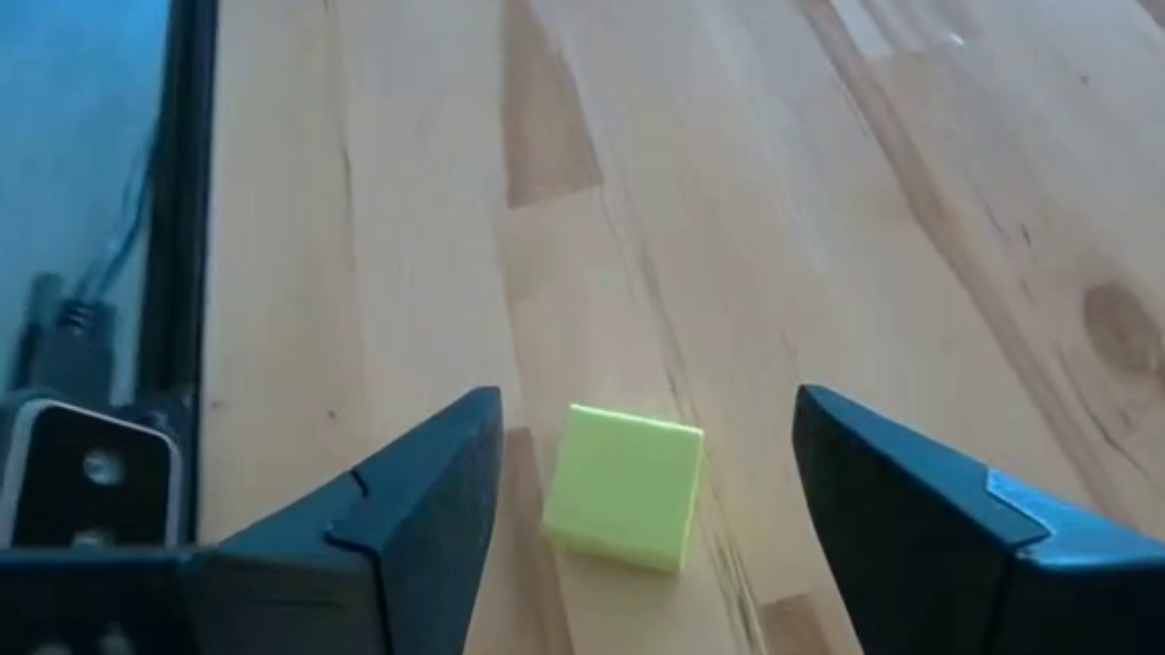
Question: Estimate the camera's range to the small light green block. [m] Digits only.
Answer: 0.136

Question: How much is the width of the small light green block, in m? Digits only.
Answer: 0.029

